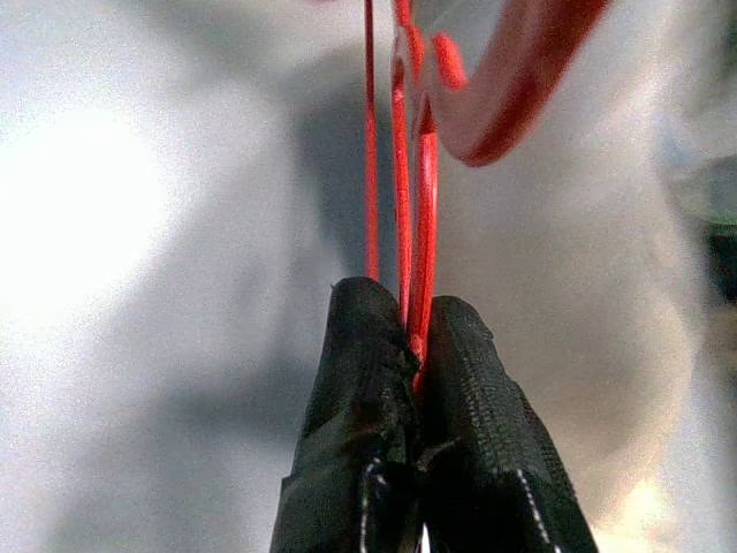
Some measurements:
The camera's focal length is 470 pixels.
<question>Am I right that point (427, 483) is closer to the camera than point (143, 339), or not? Reply YES or NO.</question>
<answer>YES</answer>
<question>how much behind point (551, 441) is point (215, 369)</question>
<answer>5.1 inches</answer>
<question>From the camera's viewpoint, is point (99, 334) closer in than point (295, 297)? Reply YES or NO.</question>
<answer>YES</answer>
<question>From the camera, how far is point (358, 309)?</question>
<answer>3.0 inches</answer>
<question>what is distance between point (427, 483) and point (215, 369)</question>
<answer>5.9 inches</answer>
<question>Distance of point (143, 339) relative to point (295, 297)?</question>
<answer>2.7 inches</answer>
